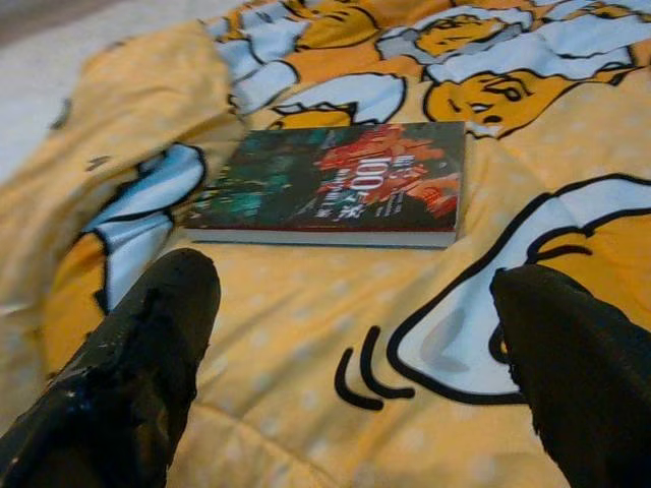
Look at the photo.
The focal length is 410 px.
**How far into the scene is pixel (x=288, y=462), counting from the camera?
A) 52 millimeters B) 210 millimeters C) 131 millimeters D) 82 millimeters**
B

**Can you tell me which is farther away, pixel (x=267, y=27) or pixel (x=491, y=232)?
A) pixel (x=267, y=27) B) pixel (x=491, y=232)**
A

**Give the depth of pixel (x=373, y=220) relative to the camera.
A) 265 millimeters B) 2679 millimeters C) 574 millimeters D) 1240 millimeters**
A

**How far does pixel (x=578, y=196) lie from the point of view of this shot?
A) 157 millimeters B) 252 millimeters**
B

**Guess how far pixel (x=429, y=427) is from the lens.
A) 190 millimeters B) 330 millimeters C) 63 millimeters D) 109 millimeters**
A

